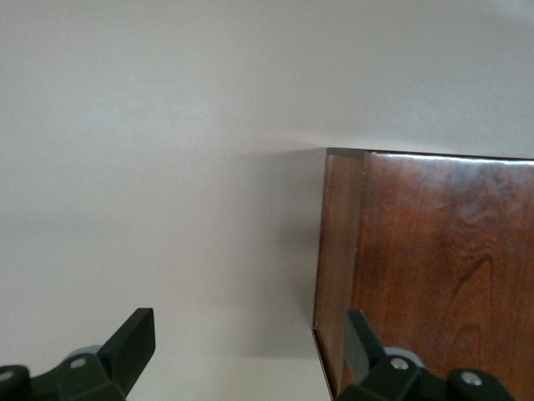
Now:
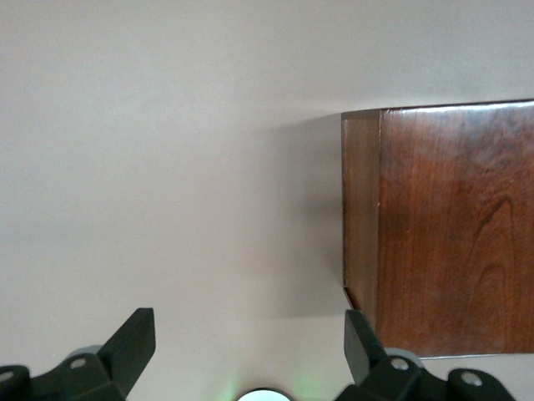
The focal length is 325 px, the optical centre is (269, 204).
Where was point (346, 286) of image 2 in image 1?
[315, 328]
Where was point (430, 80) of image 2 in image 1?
[419, 126]
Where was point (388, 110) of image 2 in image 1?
[374, 152]
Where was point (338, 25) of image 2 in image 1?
[332, 60]
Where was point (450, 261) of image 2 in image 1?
[426, 318]
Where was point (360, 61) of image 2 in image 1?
[350, 98]
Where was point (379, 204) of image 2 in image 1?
[356, 249]
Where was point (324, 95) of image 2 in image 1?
[312, 128]
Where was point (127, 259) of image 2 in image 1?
[82, 276]
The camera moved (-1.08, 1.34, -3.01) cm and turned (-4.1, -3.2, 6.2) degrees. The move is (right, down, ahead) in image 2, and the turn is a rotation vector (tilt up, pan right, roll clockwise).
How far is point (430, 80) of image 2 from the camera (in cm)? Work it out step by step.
Match in image 1: (419, 126)
Lens distortion: small
Without the rotation = (419, 126) rotated by (4.1, 3.2, -6.2) degrees = (434, 81)
Parallax in x = 434 - 430 = 4 px, too small to triangulate
Estimated depth: about 55.8 cm
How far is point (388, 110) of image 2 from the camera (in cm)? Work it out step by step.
Match in image 1: (374, 152)
Lens distortion: small
Without the rotation = (374, 152) rotated by (4.1, 3.2, -6.2) degrees = (388, 114)
Parallax in y = 114 - 110 = 4 px, too small to triangulate
Estimated depth: about 37.0 cm
